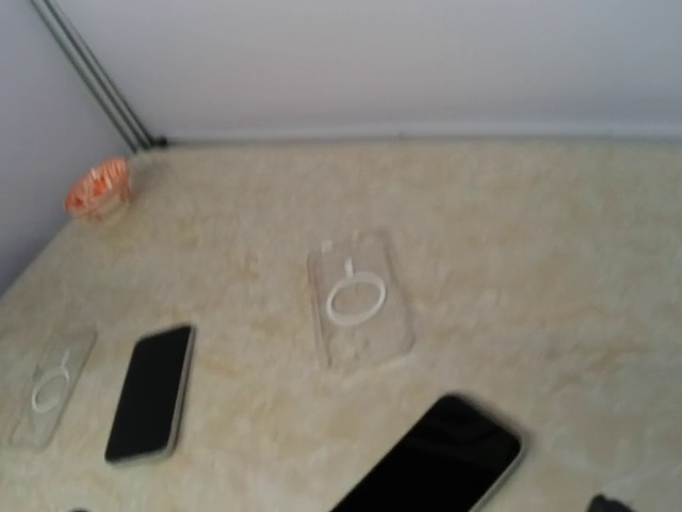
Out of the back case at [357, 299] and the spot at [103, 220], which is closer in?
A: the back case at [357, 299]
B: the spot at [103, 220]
A
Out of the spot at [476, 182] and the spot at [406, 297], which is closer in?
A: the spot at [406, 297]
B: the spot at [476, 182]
A
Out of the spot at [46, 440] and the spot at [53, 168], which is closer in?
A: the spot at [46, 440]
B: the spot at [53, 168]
A
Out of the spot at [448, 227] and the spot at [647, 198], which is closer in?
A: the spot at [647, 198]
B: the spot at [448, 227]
A
